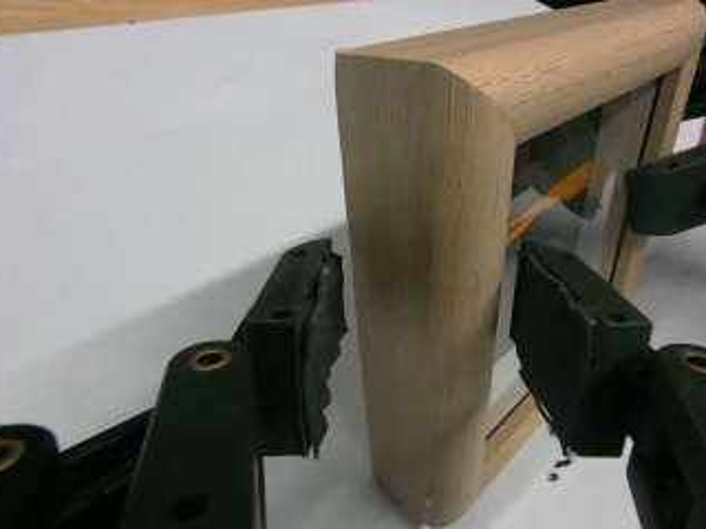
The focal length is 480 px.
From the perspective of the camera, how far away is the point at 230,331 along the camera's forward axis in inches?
6.75

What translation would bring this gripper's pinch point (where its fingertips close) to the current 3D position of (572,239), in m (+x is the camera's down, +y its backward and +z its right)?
(-0.010, -0.031, 0.050)

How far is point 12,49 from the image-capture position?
0.260m

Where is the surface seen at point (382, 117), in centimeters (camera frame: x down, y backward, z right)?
(-2.3, -7.6, 0.5)

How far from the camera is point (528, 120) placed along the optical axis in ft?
0.253

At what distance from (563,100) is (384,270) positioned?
0.144 ft

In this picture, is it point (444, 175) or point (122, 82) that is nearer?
point (444, 175)

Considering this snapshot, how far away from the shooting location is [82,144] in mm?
222

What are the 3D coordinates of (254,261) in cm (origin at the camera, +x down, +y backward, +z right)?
(-0.1, -19.5, -3.9)

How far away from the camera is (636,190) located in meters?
0.127

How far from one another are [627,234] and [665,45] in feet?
0.216

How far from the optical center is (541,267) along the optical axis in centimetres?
8.4

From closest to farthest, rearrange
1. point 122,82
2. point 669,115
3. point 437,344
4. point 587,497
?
point 437,344, point 669,115, point 587,497, point 122,82

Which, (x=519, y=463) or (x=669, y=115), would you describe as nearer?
(x=669, y=115)

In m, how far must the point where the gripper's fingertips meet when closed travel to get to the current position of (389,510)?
0.077

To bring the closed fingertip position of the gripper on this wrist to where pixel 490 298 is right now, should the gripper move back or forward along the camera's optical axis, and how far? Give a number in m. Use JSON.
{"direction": "back", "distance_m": 0.026}

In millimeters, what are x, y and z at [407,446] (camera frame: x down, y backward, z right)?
(41, -108, 12)

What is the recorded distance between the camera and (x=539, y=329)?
0.083 metres

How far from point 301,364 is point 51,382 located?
0.371ft

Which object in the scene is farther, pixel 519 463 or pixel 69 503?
pixel 519 463

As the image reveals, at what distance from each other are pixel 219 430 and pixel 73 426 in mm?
109

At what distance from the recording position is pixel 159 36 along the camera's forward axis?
0.299 meters

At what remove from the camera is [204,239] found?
0.198m

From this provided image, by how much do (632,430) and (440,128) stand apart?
0.176 feet

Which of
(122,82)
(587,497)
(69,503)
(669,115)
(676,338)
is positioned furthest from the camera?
(122,82)

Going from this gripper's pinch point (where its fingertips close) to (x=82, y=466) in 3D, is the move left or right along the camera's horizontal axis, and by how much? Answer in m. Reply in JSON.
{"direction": "left", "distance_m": 0.051}

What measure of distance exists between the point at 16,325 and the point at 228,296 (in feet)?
0.217
